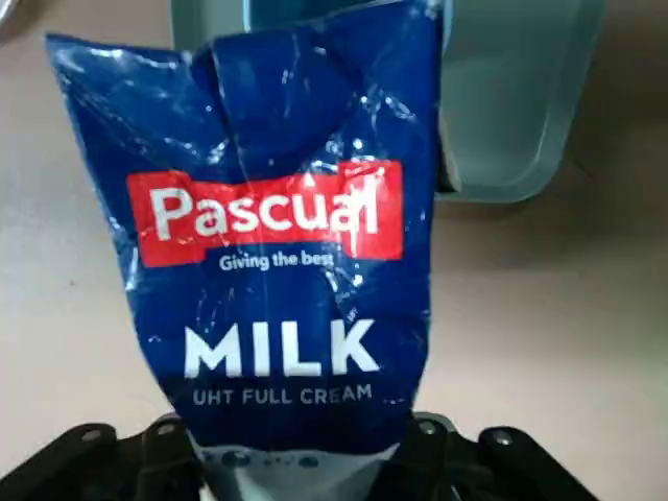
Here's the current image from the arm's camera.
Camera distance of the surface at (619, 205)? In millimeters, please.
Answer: 299 millimeters
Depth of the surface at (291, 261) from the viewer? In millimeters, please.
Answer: 79 millimeters
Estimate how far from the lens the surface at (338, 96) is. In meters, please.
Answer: 0.071 meters
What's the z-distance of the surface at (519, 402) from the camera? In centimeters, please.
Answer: 37.1 centimeters
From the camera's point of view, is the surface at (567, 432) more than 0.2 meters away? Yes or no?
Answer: yes
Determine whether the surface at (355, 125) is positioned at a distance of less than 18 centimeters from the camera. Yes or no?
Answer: yes
